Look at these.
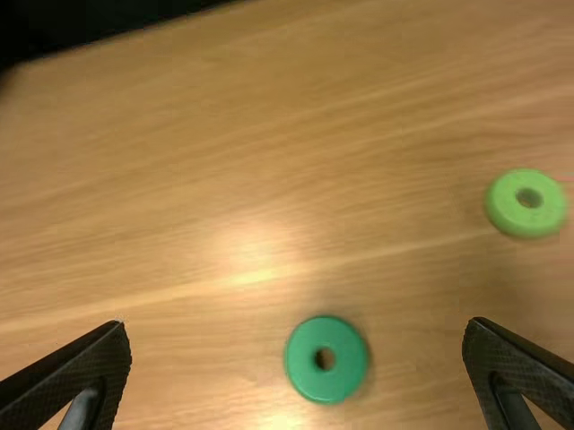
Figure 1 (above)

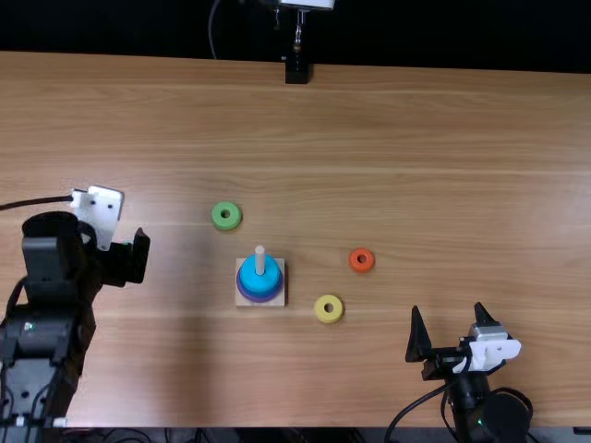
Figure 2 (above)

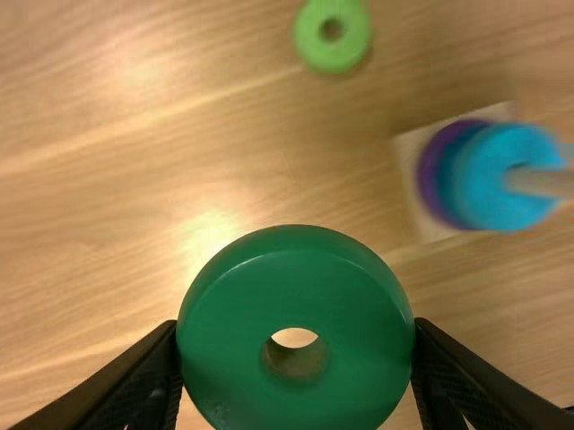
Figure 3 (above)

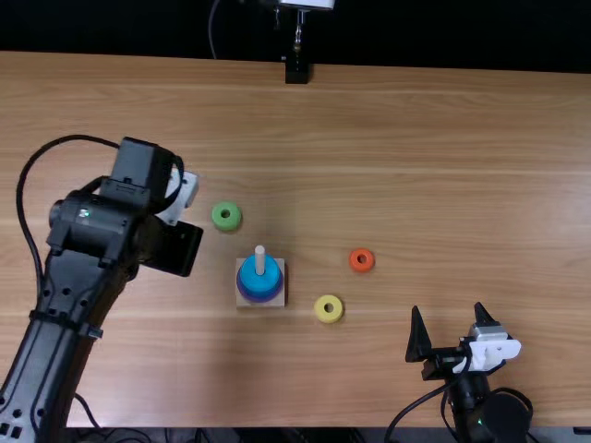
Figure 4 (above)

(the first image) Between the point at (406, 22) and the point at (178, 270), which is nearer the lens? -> the point at (178, 270)
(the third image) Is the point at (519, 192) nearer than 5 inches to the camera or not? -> nope
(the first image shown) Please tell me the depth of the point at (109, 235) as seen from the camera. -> 13.1 inches
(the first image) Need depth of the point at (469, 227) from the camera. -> 10.7 inches
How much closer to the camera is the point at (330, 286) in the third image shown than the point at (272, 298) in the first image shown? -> 8.1 inches
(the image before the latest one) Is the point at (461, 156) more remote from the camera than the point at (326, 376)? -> yep
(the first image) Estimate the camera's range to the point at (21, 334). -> 12.1 inches
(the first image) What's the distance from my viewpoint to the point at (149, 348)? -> 11.1 inches
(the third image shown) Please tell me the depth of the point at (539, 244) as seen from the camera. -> 11.2 inches
